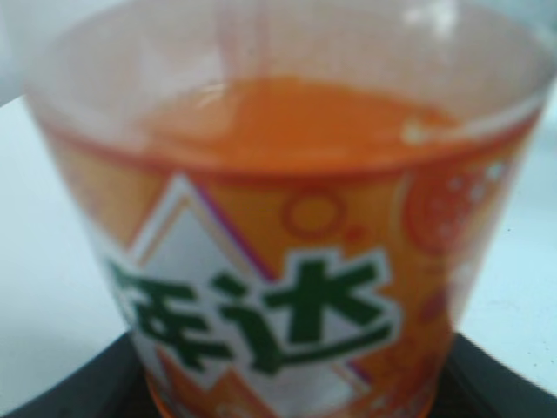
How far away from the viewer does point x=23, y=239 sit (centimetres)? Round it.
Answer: 26 centimetres
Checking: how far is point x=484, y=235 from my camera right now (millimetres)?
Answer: 263 millimetres
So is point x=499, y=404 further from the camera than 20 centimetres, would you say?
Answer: no
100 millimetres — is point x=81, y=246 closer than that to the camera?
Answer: no
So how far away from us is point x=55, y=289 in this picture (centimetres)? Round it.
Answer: 23 centimetres
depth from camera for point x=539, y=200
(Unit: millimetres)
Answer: 283 millimetres
